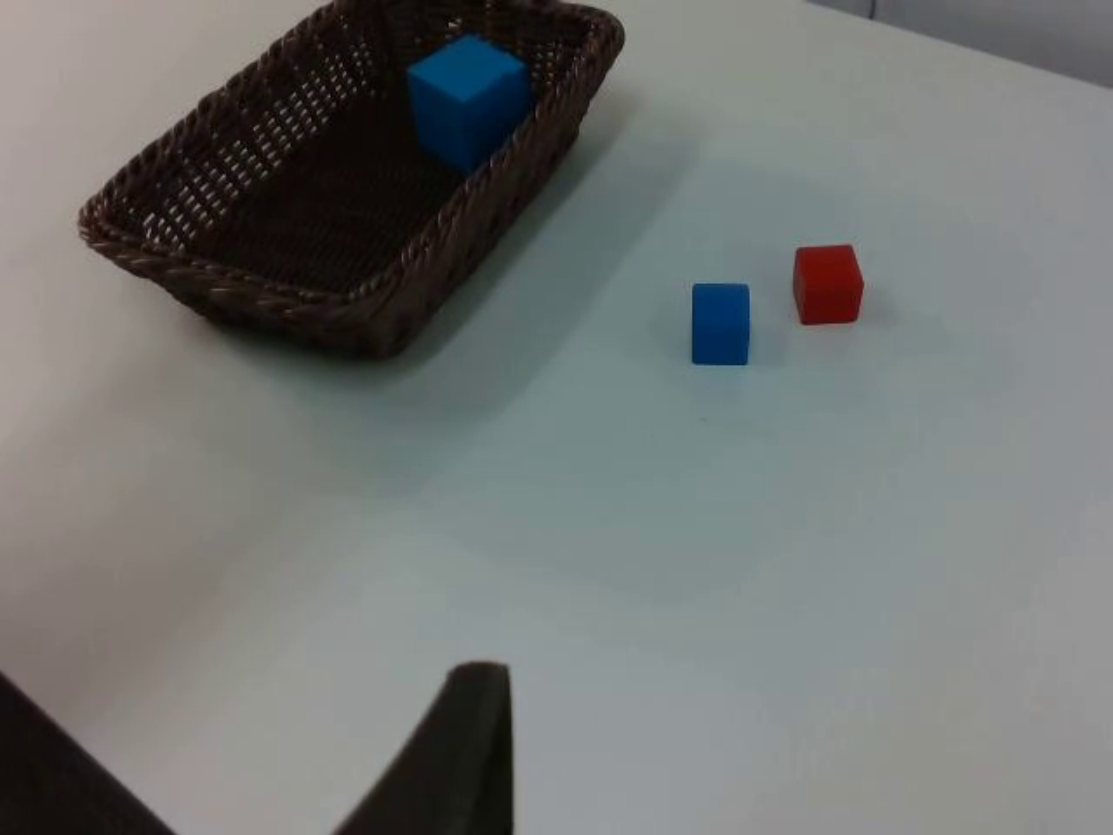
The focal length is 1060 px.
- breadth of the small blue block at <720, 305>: 3 cm.
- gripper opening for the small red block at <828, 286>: 3 cm.
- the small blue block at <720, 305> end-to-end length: 4 cm.
